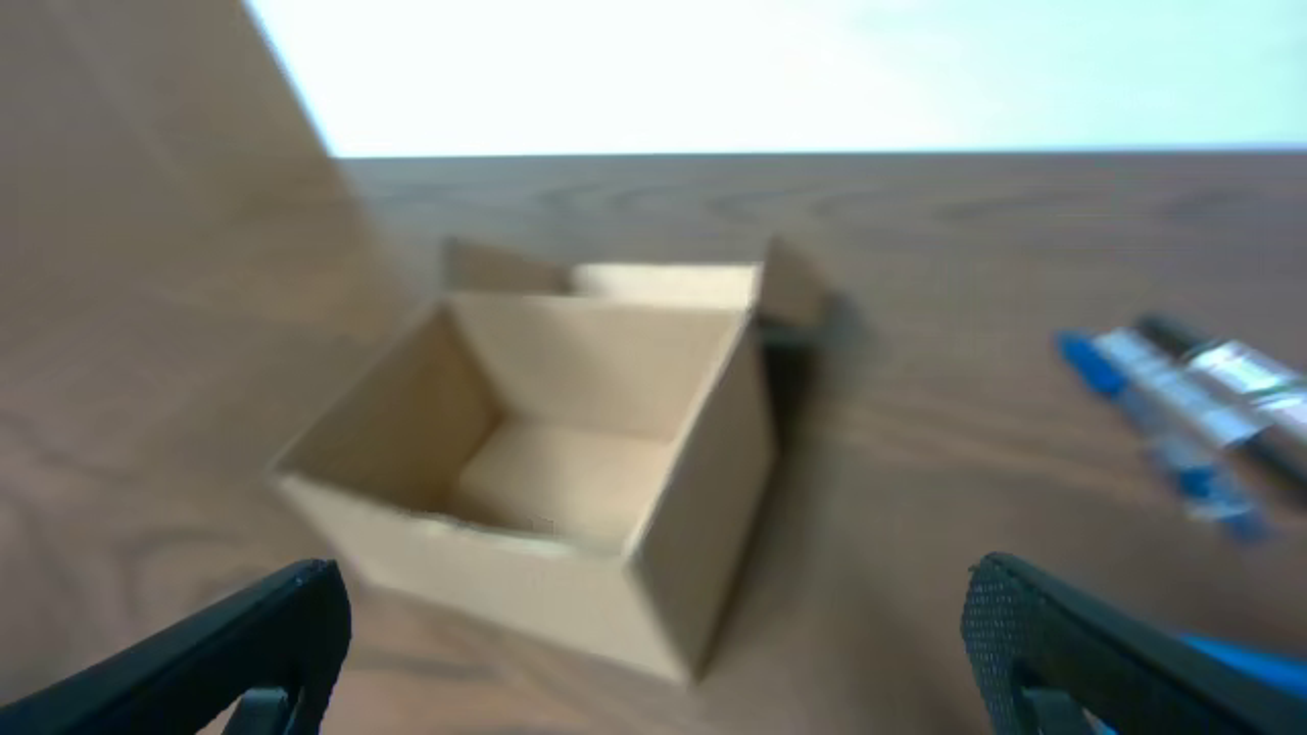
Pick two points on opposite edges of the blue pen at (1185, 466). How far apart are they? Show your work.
Actual span ≈ 13.2 cm
Edge pixels: (1058, 339), (1257, 538)
Apparent span = √((1257 − 1058)² + (538 − 339)²) = 281 px
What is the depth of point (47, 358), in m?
0.709
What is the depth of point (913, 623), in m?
0.277
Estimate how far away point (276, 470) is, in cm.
30.2
